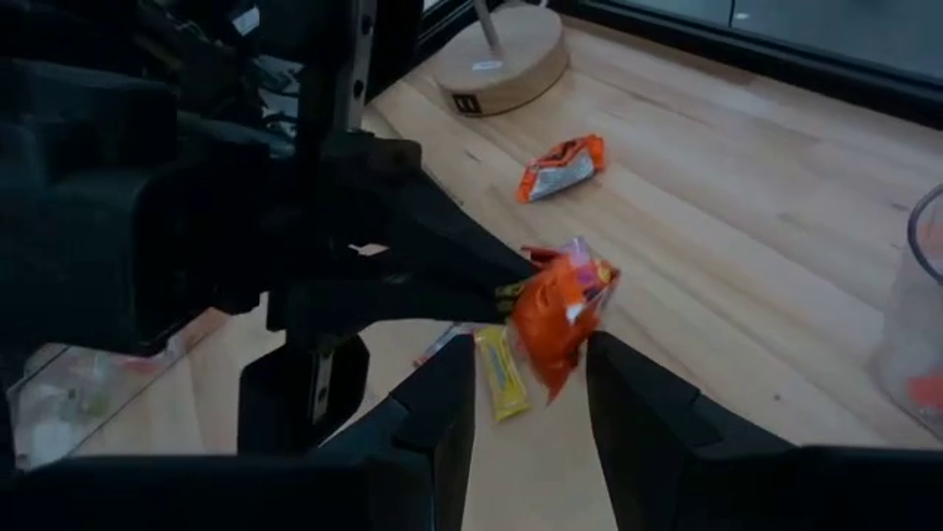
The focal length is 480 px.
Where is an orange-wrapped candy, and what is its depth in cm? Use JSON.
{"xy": [565, 295], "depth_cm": 10.9}
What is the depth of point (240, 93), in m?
0.515
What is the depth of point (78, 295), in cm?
11.2
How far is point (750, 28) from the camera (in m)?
0.392
